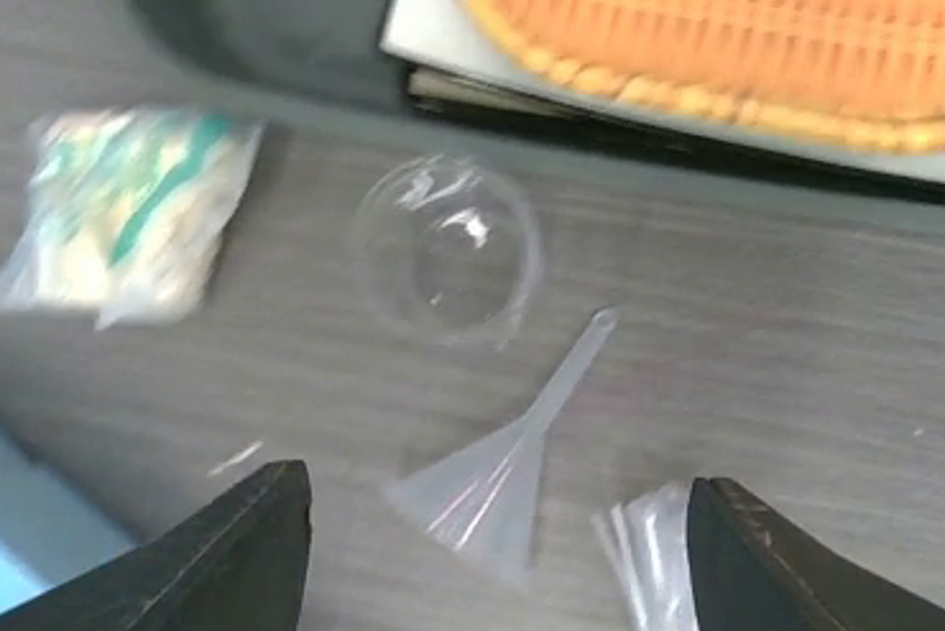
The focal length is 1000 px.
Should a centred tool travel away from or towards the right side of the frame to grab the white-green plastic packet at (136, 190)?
away from
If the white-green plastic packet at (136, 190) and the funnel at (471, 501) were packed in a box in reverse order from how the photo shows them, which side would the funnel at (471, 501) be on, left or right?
left
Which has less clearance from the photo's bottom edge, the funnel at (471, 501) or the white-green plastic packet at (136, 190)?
the funnel
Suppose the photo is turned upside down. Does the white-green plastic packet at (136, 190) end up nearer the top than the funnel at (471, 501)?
no
